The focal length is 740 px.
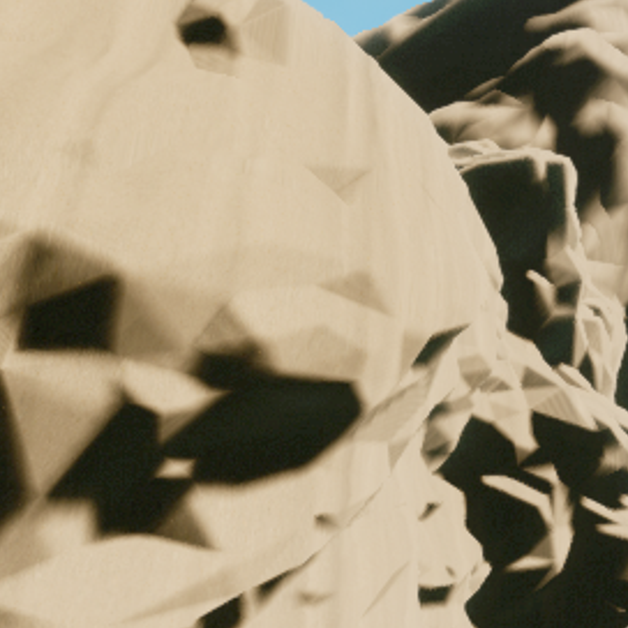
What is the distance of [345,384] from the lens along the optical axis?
7050 mm

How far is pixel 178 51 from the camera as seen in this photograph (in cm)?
910

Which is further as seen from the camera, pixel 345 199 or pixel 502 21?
pixel 502 21

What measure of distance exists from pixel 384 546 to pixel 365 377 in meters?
2.75

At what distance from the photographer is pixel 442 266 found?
28.2 feet

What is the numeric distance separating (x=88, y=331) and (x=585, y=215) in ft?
65.9

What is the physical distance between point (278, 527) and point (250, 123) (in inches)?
168

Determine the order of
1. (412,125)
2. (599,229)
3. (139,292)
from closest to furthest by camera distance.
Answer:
(139,292) < (412,125) < (599,229)

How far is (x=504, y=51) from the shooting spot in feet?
83.9

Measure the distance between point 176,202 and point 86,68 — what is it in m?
2.32

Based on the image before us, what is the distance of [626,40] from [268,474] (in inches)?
886

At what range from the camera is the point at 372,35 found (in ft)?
93.2

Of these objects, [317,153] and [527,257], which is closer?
[317,153]

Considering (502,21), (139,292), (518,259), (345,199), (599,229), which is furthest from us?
(502,21)

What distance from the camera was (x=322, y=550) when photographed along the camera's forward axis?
7.62 metres

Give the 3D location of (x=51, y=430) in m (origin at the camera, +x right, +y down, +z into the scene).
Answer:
(-1.98, 0.89, 5.57)

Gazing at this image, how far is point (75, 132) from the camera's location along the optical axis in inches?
250

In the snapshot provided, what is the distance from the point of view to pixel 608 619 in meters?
14.1

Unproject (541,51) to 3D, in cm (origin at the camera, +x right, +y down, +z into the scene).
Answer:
(725, -831, 2371)

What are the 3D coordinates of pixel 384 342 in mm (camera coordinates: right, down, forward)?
(698, 289, 7247)

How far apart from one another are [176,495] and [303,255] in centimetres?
246

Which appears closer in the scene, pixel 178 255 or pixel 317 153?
pixel 178 255

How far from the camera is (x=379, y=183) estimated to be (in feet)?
28.2
